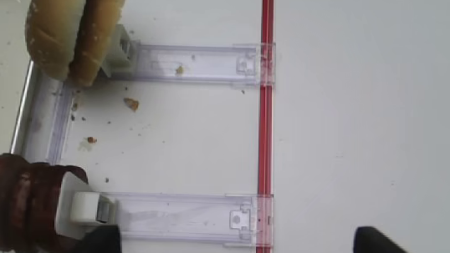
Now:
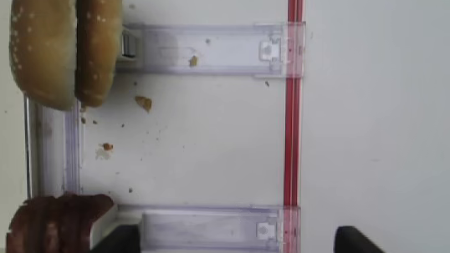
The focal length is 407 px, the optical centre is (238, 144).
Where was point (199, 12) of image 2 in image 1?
[187, 36]
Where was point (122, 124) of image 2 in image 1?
[109, 121]
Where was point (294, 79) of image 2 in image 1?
[267, 87]
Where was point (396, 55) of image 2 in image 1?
[351, 71]
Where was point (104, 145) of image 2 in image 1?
[88, 139]
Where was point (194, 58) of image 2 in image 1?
[180, 68]
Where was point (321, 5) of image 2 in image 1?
[287, 34]
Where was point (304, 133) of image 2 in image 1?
[275, 131]
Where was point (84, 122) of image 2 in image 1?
[73, 119]
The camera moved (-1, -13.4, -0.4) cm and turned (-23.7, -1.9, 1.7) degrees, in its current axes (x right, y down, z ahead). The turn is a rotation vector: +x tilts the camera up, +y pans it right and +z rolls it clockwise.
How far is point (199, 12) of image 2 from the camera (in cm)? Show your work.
In image 1: (187, 36)
Lens distortion: small
Corrected for the turn = (187, 36) rotated by (23.7, 1.9, -1.7) degrees = (184, -177)
Disparity in y = -177 − 12 = -189 px
Pixels from centre = -177 − 144 = -321 px
Depth = (focal length × move down − pixels from centre × move ahead) ÷ disparity = (407 × (-13.4) − (-321) × (-0.4)) ÷ (-189) = (-5453.8 − 128.4) ÷ (-189) = -5582.2 ÷ (-189) = 29.5 cm
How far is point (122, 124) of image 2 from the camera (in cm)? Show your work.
In image 1: (109, 121)
Lens distortion: small
Corrected for the turn = (109, 121) rotated by (23.7, 1.9, -1.7) degrees = (106, -57)
Disparity in y = -57 − 124 = -181 px
Pixels from centre = -57 − 144 = -201 px
Depth = (focal length × move down − pixels from centre × move ahead) ÷ disparity = (407 × (-13.4) − (-201) × (-0.4)) ÷ (-181) = (-5453.8 − 80.4) ÷ (-181) = -5534.2 ÷ (-181) = 30.6 cm
